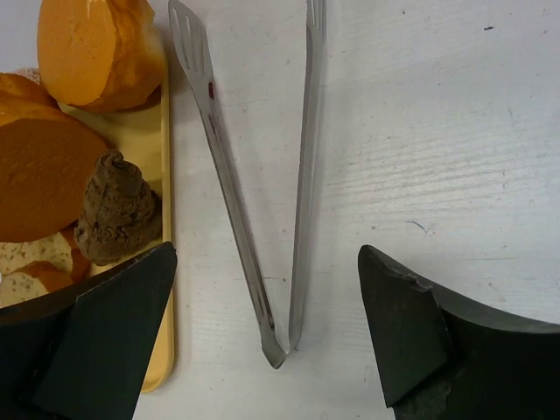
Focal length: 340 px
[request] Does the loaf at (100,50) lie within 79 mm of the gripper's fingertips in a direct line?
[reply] no
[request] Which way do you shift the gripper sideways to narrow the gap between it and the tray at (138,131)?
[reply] left
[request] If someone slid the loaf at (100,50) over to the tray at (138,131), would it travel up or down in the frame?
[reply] down
